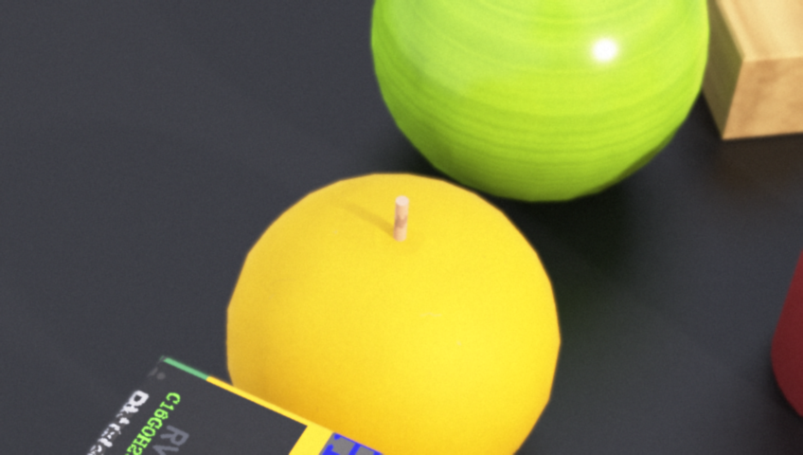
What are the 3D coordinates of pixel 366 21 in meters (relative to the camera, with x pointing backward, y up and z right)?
(-0.473, 0.056, -0.009)

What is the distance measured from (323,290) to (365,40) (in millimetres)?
149

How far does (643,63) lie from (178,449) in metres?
0.15

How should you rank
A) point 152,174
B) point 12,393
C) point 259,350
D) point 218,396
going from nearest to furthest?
point 218,396 < point 259,350 < point 12,393 < point 152,174

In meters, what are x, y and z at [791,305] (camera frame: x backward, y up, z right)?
(-0.385, -0.017, 0.086)

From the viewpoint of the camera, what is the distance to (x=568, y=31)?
0.38 metres

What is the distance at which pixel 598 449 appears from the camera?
0.38 metres

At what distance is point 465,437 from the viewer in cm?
33.5

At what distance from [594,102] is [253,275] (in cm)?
8.9

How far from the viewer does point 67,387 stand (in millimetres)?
387

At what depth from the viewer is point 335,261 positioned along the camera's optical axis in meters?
0.34

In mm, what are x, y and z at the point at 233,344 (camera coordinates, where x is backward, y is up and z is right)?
(-349, -23, -34)

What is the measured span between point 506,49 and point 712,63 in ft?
0.30

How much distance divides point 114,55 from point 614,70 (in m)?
0.14

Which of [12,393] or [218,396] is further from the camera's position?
[12,393]

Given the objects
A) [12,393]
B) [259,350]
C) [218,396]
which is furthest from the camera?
[12,393]

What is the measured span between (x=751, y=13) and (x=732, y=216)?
0.170ft

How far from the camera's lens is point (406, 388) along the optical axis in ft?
1.08

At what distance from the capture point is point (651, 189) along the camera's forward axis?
1.432 feet

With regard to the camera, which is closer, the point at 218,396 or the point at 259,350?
the point at 218,396

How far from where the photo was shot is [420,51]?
391mm

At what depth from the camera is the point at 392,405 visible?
0.33 m

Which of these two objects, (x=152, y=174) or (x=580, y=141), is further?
(x=152, y=174)
